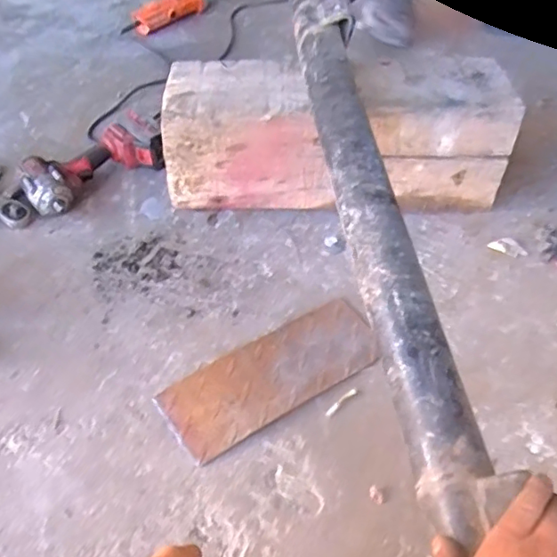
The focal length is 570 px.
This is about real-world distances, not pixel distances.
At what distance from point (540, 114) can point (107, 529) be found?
3.655 ft

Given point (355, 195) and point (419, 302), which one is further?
point (355, 195)

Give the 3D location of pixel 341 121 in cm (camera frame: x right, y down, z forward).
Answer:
(7.9, -19.9, 72.4)

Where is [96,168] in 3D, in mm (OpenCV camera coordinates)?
(-338, -204, 1062)

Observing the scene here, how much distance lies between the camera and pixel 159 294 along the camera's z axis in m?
0.866

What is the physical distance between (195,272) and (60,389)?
0.861 ft

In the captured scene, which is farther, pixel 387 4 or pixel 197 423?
pixel 387 4

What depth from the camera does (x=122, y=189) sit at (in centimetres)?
105.2

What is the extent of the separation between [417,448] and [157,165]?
0.726m

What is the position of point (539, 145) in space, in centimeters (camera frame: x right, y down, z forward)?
(51.2, -26.1, 112.0)

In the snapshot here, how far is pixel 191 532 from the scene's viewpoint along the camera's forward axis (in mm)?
635

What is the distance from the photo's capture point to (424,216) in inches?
38.42

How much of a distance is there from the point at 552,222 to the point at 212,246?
0.554m

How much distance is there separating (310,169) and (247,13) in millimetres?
827

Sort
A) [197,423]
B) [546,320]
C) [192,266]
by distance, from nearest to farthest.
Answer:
[197,423], [546,320], [192,266]

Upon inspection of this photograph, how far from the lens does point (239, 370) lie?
0.763 m

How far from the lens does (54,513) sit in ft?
2.125

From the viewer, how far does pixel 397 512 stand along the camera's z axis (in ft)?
2.097

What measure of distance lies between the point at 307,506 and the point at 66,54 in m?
1.212

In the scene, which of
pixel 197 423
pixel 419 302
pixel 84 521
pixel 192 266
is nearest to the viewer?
pixel 419 302

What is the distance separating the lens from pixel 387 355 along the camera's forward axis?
555 mm

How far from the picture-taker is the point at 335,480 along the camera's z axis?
669 millimetres

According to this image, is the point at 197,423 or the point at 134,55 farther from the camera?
the point at 134,55
